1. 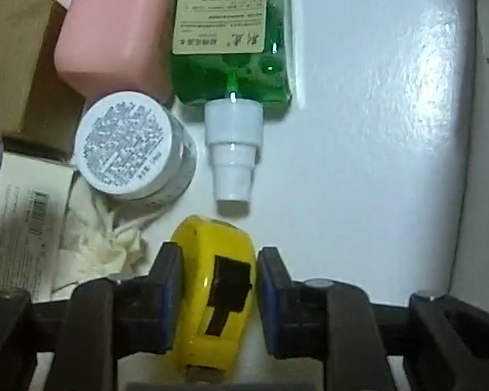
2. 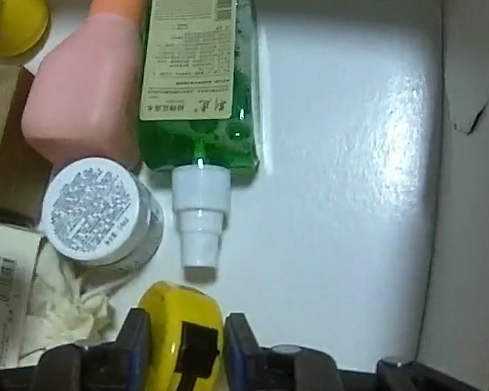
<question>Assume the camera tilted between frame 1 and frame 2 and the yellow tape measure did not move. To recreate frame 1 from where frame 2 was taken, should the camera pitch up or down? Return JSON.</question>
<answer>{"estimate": "down"}</answer>
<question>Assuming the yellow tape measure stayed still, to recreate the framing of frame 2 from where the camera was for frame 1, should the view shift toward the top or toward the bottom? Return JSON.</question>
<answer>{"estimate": "toward the top"}</answer>
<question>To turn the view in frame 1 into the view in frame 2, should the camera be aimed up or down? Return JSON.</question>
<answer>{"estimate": "up"}</answer>
